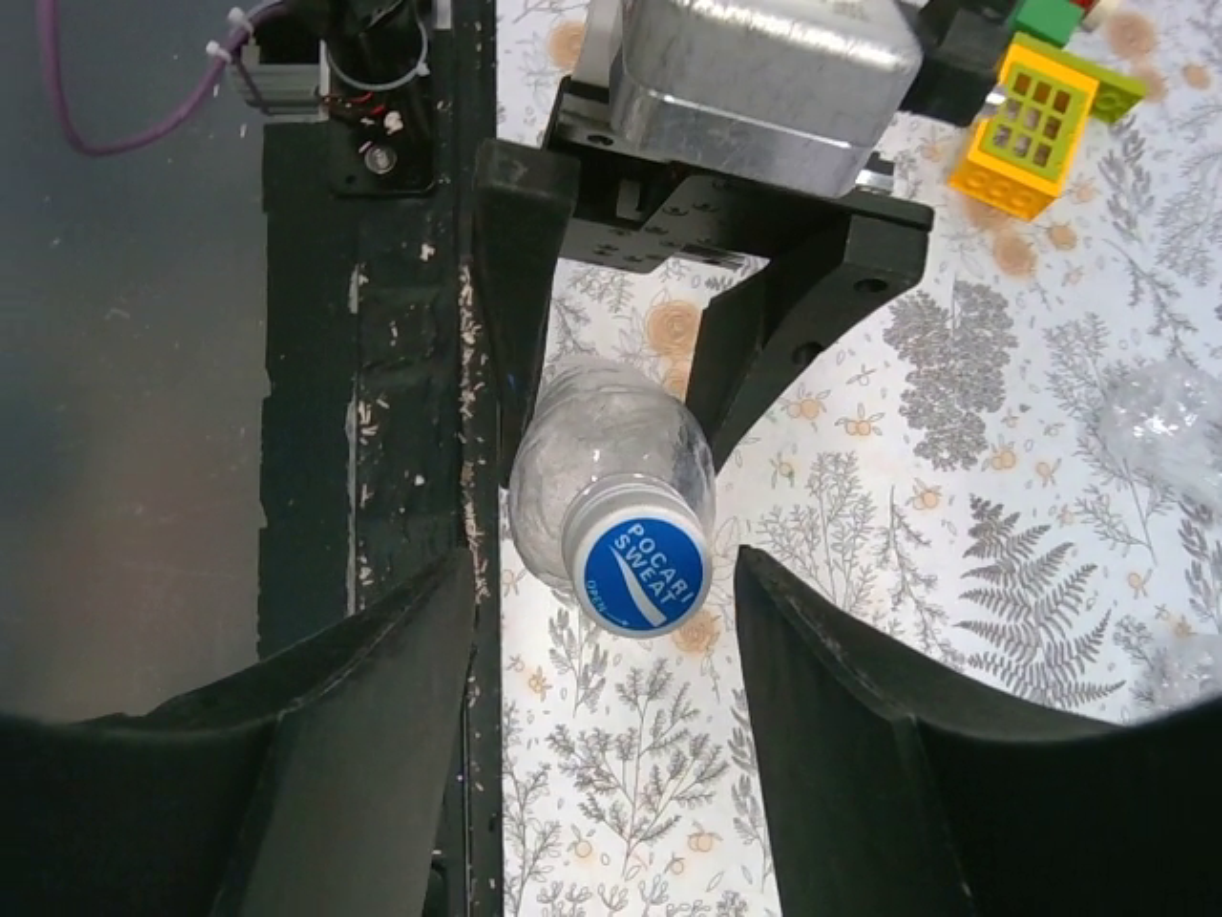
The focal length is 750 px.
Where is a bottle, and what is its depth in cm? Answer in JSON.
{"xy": [613, 491], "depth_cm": 16.6}
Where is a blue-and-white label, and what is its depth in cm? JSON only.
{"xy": [642, 577], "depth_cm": 15.7}
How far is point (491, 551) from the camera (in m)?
0.458
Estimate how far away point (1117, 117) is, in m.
0.517
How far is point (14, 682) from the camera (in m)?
0.425
